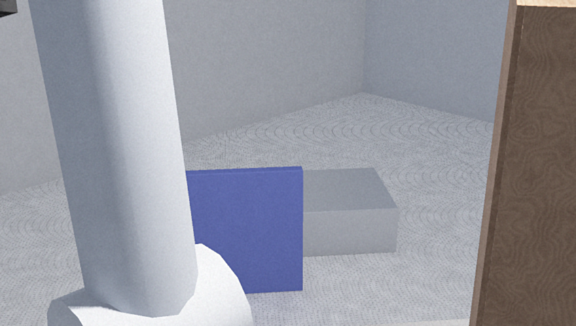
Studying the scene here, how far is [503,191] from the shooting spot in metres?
0.313

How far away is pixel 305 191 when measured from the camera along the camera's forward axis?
2.728m

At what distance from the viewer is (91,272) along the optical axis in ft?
1.368

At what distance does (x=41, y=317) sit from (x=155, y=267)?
2.036 meters

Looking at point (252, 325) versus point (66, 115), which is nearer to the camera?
point (66, 115)

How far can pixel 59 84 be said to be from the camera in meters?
0.376

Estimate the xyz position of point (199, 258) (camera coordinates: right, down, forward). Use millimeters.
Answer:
(-69, 74, 474)

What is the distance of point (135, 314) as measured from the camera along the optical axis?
41.9cm

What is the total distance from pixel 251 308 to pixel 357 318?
39.1cm

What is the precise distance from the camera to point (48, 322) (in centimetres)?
46.0

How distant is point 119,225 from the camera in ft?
1.309

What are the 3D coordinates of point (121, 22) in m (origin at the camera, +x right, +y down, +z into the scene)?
(-0.100, -0.085, 0.368)

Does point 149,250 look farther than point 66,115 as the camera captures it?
Yes

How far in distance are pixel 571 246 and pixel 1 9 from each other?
58.5 cm

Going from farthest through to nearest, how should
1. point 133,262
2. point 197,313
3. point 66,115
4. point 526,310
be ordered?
point 197,313
point 133,262
point 66,115
point 526,310

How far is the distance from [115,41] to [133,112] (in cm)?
4.5

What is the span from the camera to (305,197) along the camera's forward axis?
8.730 ft

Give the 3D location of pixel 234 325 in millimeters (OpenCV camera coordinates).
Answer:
(-40, 121, 455)

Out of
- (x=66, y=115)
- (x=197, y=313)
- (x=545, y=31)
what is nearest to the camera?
(x=545, y=31)

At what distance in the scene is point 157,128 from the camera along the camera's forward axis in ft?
1.302

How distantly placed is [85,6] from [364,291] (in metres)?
2.129

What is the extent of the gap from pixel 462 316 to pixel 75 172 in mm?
2050

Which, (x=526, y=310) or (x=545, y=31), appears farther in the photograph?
(x=526, y=310)
